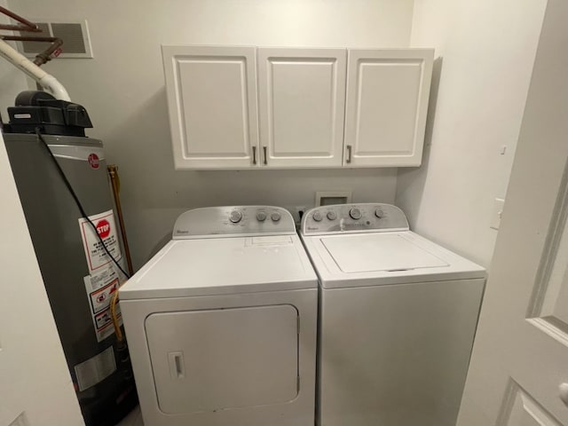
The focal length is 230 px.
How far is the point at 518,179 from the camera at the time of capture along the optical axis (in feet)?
1.86

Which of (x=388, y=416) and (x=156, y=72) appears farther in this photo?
(x=156, y=72)

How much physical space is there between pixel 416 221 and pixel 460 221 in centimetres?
36

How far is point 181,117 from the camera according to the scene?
1266mm

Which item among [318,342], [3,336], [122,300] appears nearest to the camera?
[3,336]

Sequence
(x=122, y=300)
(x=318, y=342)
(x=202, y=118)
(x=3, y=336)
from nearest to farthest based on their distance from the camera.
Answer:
(x=3, y=336) → (x=122, y=300) → (x=318, y=342) → (x=202, y=118)

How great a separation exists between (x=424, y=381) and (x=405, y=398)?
0.43 ft

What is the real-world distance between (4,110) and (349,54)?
2.00 metres

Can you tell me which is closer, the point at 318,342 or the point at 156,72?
the point at 318,342

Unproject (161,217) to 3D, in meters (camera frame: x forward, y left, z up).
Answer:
(1.70, 0.90, -0.04)

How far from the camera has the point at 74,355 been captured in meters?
1.15

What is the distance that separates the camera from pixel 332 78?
129 cm

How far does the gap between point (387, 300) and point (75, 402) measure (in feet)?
3.83

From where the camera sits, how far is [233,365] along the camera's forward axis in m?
1.01

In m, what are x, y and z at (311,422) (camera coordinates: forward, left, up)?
(1.14, -0.14, -1.03)

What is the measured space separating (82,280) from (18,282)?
662 mm

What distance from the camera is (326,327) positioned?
3.27 feet

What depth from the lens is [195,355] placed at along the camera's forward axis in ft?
3.23

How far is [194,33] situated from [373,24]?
1.15 meters

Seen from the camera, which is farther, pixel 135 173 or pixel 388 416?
pixel 135 173

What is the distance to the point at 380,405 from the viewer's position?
3.72 feet

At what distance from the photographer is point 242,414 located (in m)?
1.08

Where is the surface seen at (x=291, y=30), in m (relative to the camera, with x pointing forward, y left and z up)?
(1.51, -0.05, 1.18)
